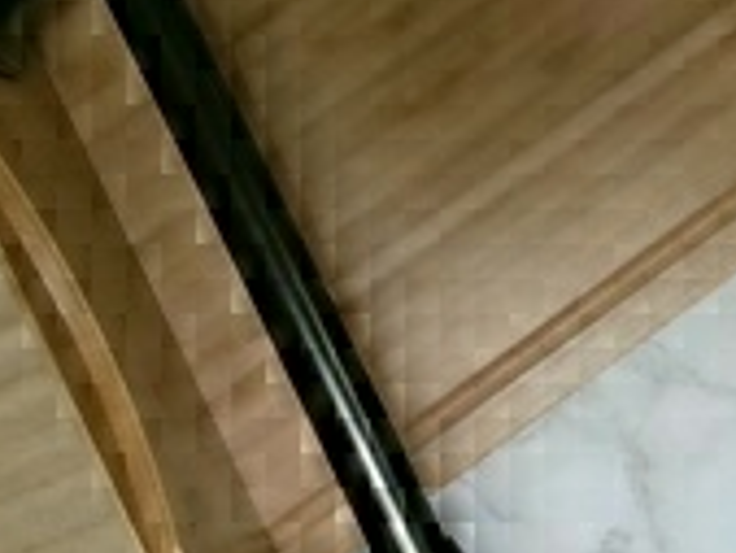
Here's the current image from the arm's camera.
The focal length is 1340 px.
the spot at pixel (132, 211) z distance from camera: 0.471m
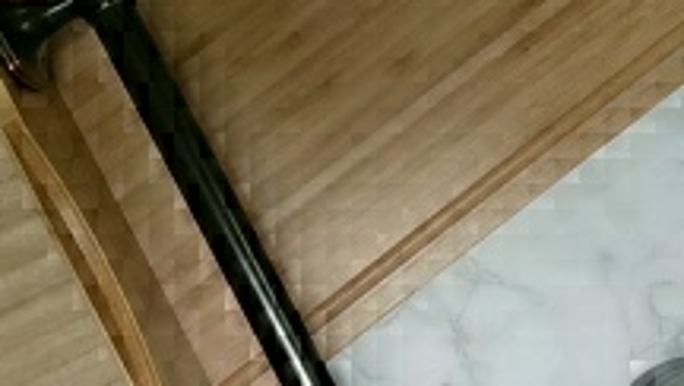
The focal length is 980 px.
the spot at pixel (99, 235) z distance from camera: 0.439m
